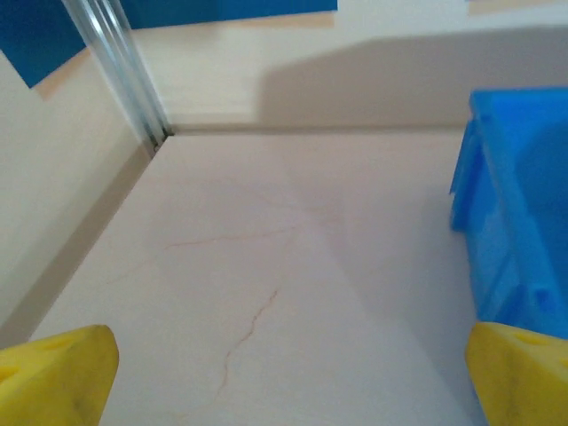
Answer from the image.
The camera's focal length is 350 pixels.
Q1. Based on this wrist cam shot, is the blue tray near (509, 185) left of where the TCP is now? Write 1 for yes and 0 for no.
A1. 0

Q2. In the direction the gripper is pointing, how far off is the blue tray? (in mm)
A2. 109 millimeters ahead.

Q3. Where is the blue tray vertically relative to where my hand is pointing, in the wrist camera image? (in mm)
A3. Should be 3 millimeters up.

